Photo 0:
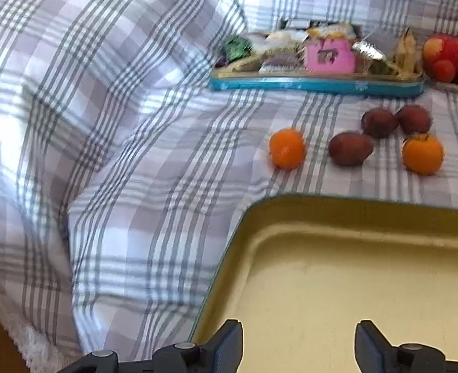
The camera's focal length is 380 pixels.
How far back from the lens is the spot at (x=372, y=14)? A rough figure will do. 60 centimeters.
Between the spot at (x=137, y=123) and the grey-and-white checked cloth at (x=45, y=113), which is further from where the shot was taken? The spot at (x=137, y=123).
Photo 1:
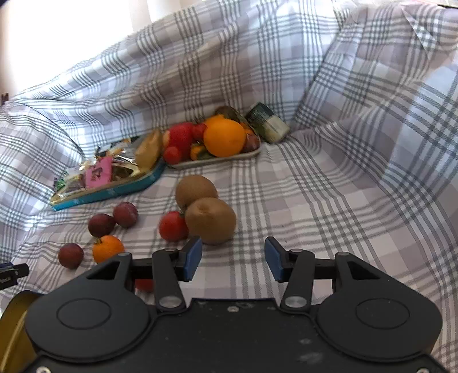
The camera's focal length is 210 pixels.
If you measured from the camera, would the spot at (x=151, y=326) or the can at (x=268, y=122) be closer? The spot at (x=151, y=326).
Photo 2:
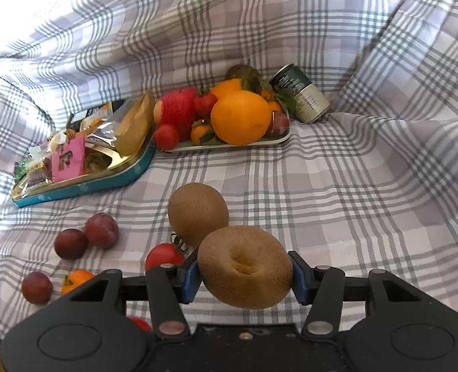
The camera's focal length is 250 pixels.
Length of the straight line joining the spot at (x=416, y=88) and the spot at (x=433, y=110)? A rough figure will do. 4 centimeters.
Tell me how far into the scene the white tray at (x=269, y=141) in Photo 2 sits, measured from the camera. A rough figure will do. 31 centimeters.
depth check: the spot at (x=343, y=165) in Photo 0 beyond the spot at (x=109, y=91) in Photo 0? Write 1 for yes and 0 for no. 0
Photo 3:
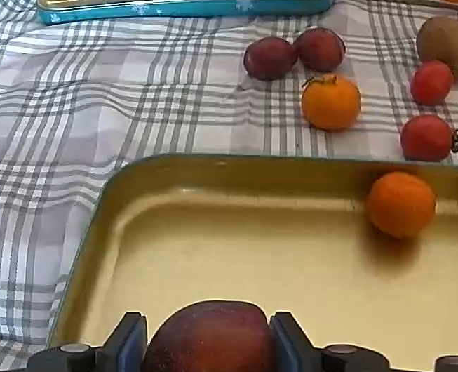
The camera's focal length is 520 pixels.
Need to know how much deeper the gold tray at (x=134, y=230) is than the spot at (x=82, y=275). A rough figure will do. 5 centimeters.
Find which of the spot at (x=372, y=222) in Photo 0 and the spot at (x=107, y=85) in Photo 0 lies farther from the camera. The spot at (x=107, y=85) in Photo 0.
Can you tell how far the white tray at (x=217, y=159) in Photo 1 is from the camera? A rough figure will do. 38 centimeters.
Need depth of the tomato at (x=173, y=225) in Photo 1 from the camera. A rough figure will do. 23 centimeters.
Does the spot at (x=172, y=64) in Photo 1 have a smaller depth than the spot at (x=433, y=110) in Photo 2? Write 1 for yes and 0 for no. 0
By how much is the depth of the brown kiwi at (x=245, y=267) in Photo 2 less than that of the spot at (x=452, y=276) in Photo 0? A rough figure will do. 13 centimeters.
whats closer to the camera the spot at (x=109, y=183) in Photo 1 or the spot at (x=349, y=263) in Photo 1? The spot at (x=349, y=263) in Photo 1.
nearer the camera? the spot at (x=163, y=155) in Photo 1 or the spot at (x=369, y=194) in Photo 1 The spot at (x=369, y=194) in Photo 1.
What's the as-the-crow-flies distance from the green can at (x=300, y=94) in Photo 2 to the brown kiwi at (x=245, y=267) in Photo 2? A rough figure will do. 32 centimeters.
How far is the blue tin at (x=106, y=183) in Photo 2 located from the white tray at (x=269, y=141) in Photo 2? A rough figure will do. 22 centimeters.
